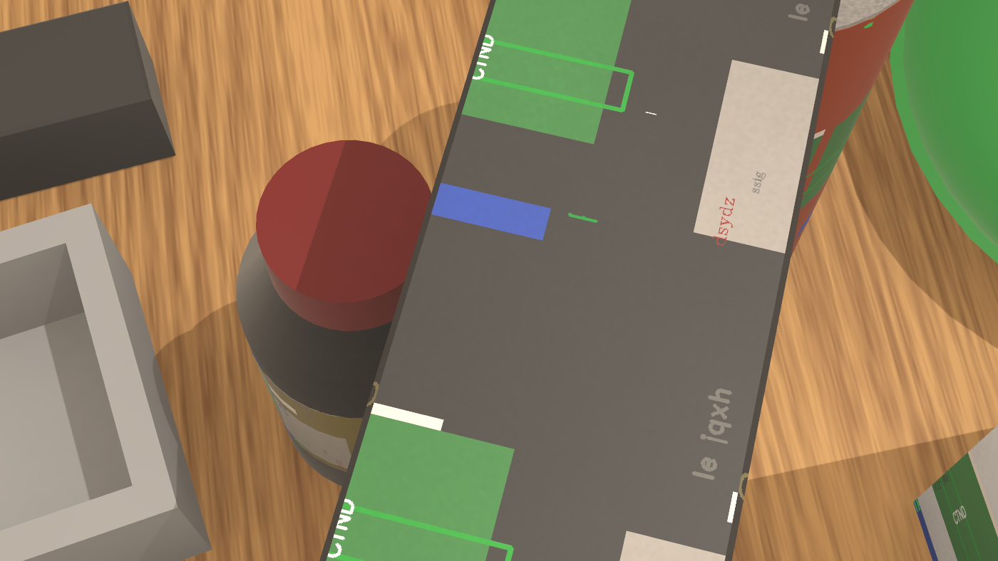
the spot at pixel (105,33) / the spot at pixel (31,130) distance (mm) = 28
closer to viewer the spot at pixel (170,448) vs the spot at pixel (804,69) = spot at pixel (804,69)
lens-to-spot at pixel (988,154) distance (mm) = 347
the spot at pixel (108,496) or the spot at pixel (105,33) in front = spot at pixel (108,496)
